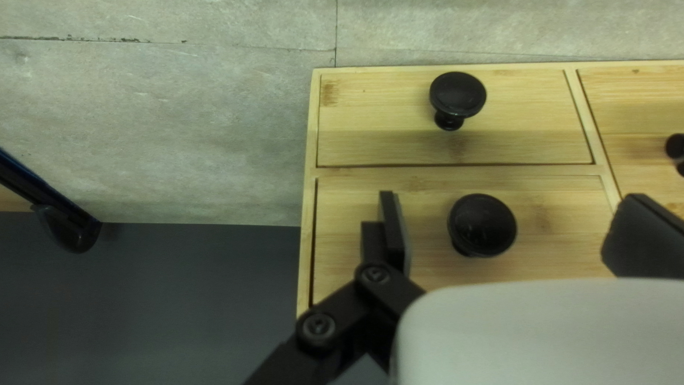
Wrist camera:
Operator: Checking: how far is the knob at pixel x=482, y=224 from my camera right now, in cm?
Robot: 17.6
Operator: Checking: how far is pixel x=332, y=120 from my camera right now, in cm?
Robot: 23.3
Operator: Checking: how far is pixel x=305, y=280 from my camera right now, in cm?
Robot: 18.9
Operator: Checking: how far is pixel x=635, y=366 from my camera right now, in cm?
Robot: 6.4
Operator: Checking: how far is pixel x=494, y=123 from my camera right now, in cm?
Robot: 22.8
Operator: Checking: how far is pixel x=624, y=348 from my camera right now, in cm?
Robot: 6.7
